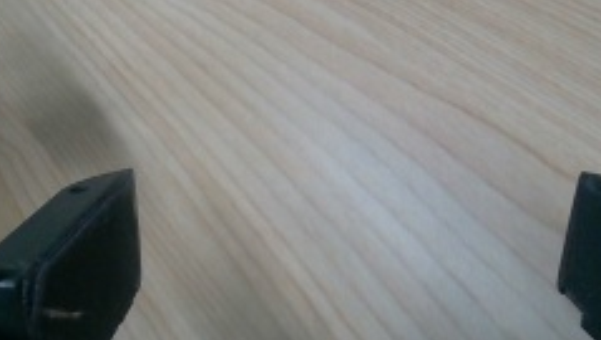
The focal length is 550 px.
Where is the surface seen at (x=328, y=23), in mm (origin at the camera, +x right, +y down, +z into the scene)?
(9, -50, 188)

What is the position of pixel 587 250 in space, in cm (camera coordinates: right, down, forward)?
(4.6, 1.3, 8.8)

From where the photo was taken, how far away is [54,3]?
0.220 m

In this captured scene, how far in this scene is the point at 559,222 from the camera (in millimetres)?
132

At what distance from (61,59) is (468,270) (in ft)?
0.518

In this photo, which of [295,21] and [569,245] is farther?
[295,21]

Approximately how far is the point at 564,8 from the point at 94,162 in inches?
6.12

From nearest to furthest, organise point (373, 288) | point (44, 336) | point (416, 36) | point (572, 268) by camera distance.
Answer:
point (44, 336)
point (572, 268)
point (373, 288)
point (416, 36)

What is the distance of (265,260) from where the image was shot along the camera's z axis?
0.137m

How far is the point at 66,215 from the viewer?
0.076m

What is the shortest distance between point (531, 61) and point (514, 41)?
10 mm

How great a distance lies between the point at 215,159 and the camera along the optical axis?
0.160 metres

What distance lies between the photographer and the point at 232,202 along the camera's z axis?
15.0cm

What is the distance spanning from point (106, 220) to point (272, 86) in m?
0.100

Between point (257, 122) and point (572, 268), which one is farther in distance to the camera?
point (257, 122)

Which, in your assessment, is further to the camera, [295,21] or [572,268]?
[295,21]

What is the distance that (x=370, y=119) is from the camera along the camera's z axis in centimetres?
16.0

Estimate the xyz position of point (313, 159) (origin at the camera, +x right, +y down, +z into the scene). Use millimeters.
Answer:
(4, -3, 154)

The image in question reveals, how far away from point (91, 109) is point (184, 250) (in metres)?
0.067

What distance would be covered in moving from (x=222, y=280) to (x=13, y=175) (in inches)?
3.16

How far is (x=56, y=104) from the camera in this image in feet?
0.604

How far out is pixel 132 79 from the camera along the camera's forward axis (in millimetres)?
186

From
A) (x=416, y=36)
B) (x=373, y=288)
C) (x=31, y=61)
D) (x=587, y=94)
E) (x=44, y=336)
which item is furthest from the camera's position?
(x=31, y=61)
